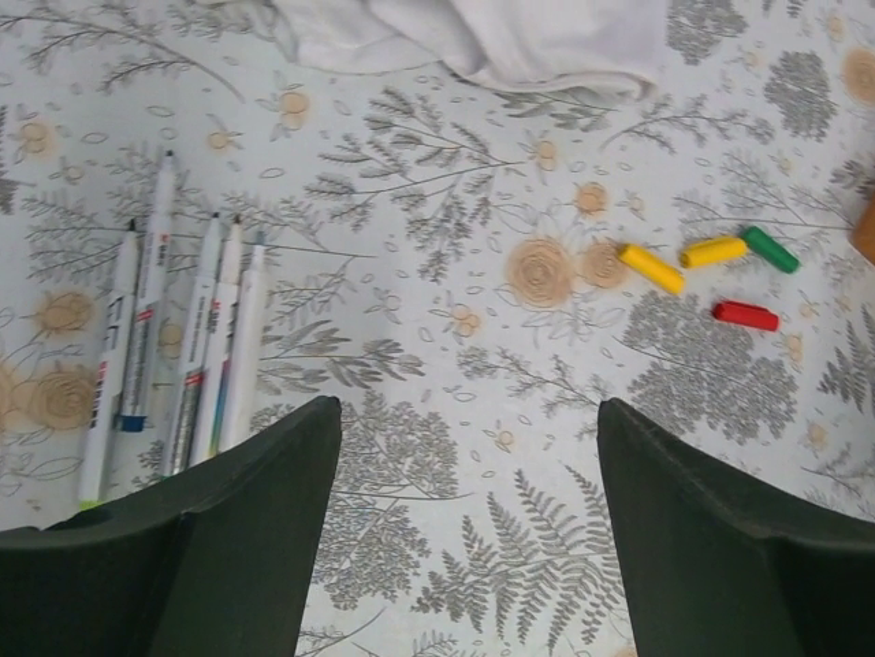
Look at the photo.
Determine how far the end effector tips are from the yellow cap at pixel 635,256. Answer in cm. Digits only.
22.0

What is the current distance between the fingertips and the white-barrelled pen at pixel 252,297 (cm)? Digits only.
17.0

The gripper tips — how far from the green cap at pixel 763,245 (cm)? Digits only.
29.0

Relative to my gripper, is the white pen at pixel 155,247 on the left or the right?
left

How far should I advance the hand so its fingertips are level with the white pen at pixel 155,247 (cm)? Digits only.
12.2

